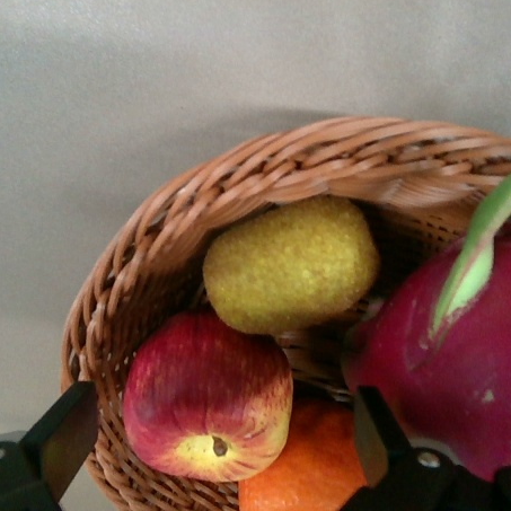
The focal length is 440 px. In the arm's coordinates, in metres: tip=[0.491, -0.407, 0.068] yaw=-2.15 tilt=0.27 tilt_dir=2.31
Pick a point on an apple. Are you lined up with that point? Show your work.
Apple: at (208, 396)
Going straight down, the gripper lands at: (226, 410)
Gap right in the image ≈ -0.006 m
Gap up in the image ≈ 0.008 m
Image right, in the arm's axes = (cos(yaw), sin(yaw)) = (cos(-2.15), sin(-2.15)) = (-0.547, -0.837)
Image up, in the arm's axes = (-sin(yaw), cos(yaw)) = (0.837, -0.547)
Move = gap right * image right + gap up * image up = -0.006 * (-0.547, -0.837) + 0.008 * (0.837, -0.547) = (0.010, 0.001) m
Target = tip + move = (0.491, -0.407) + (0.010, 0.001) = (0.501, -0.406) m
Distance to move = sqrt(0.010^2 + 0.001^2) = 0.010 m
Lined up (within 0.02 m)? 0.010 < 0.02, so yes
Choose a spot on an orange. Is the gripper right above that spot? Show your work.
Orange: at (313, 474)
Going straight down, the gripper lands at: (226, 410)
Gap right in the image ≈ 0.034 m
Gap up in the image ≈ -0.041 m
Image right, in the arm's axes = (cos(yaw), sin(yaw)) = (cos(-2.15), sin(-2.15)) = (-0.547, -0.837)
Image up, in the arm's axes = (-sin(yaw), cos(yaw)) = (0.837, -0.547)
Move = gap right * image right + gap up * image up = 0.034 * (-0.547, -0.837) + (-0.041) * (0.837, -0.547) = (-0.053, -0.006) m
Target = tip + move = (0.491, -0.407) + (-0.053, -0.006) = (0.438, -0.413) m
Distance to move = sqrt((-0.053)^2 + (-0.006)^2) = 0.053 m
Lined up (within 0.02 m)? 0.053 >= 0.02, so no
